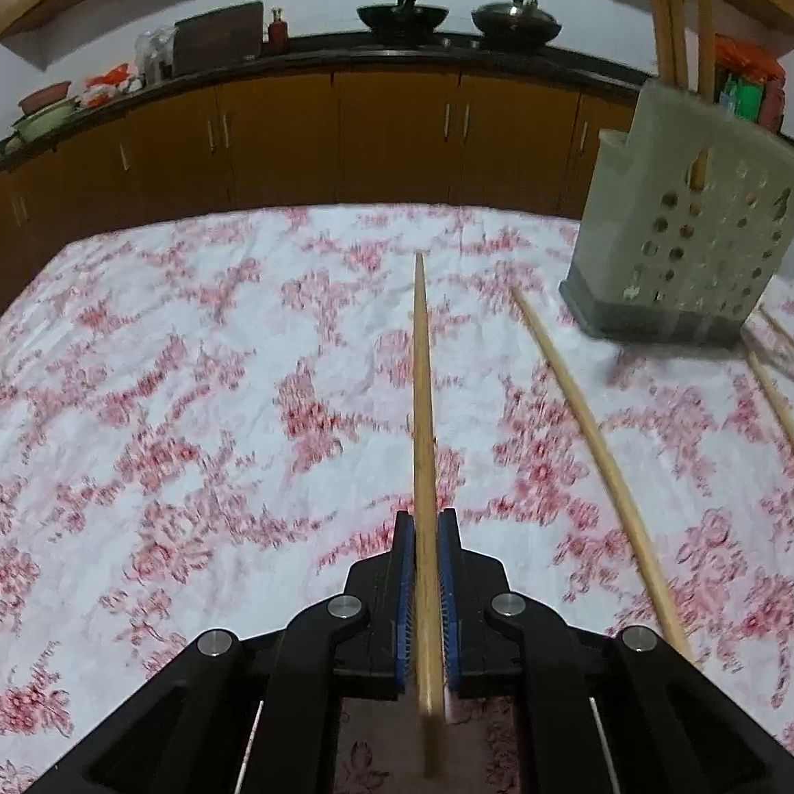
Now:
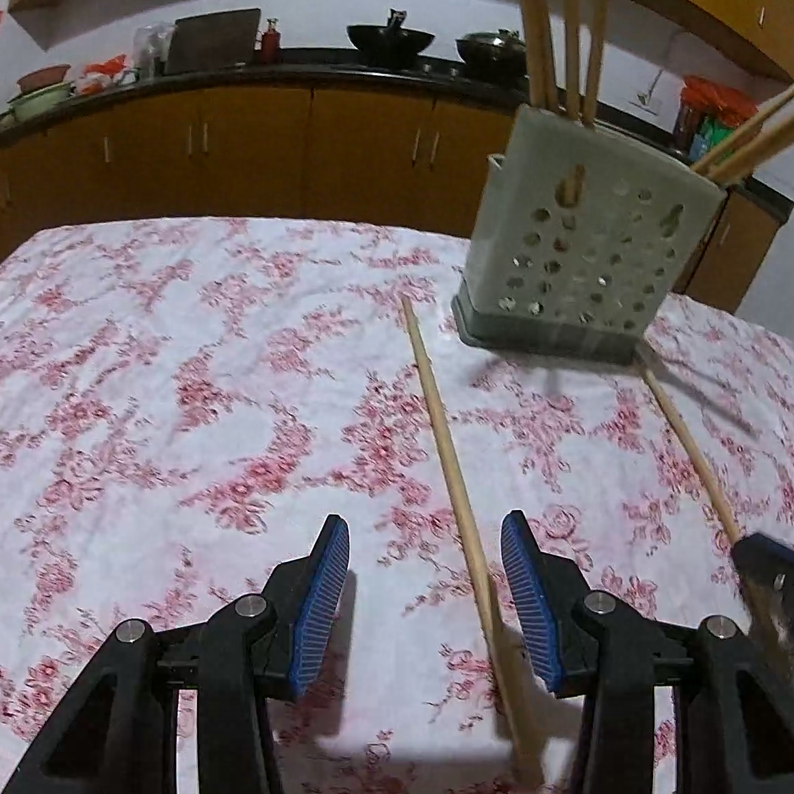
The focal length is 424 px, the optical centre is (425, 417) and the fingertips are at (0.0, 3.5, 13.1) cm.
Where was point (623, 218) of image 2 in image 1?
[742, 202]
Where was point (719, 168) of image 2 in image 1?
out of view
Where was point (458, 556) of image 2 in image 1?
[636, 578]
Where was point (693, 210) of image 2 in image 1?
out of view
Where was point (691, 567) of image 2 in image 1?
out of view
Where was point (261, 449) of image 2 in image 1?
[406, 482]
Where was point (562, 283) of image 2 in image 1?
[684, 269]
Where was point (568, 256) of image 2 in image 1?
[692, 241]
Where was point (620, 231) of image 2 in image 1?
[738, 214]
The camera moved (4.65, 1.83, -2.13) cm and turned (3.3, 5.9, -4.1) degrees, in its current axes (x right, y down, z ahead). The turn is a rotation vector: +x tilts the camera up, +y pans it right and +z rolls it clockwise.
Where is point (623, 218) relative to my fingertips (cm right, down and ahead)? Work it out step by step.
In image 1: (742, 202)
Lens distortion: too large to triangulate
Depth by eye ≈ 19.4 cm
Right of the camera ≈ 10.8 cm
Down from the camera ≈ -10.8 cm
From the fingertips = (right, down, depth) - fingertips = (10.8, -10.8, 19.4) - (0.0, 3.5, 13.1) = (10.8, -14.3, 6.3) cm
Between the fingers? no
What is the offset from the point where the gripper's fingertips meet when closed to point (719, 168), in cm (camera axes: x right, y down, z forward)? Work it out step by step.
In image 1: out of view, so can't triangulate
Depth by eye ≈ 17.0 cm
Right of the camera ≈ 17.2 cm
Down from the camera ≈ -14.6 cm
From the fingertips = (right, down, depth) - fingertips = (17.2, -14.6, 17.0) - (0.0, 3.5, 13.1) = (17.2, -18.1, 3.9) cm
Between the fingers? no
